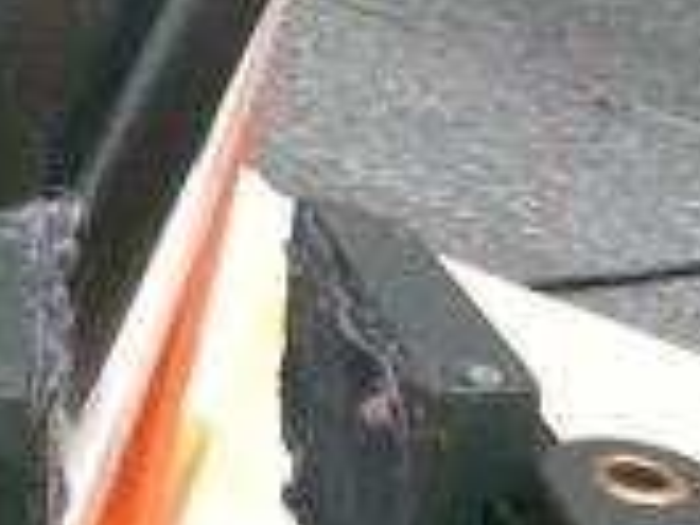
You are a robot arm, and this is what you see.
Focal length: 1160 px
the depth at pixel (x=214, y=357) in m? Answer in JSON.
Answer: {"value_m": 0.32}
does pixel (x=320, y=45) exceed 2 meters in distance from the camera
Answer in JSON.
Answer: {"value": false}
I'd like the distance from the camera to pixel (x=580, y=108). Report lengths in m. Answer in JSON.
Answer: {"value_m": 1.25}
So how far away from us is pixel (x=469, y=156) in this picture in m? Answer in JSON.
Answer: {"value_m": 1.20}
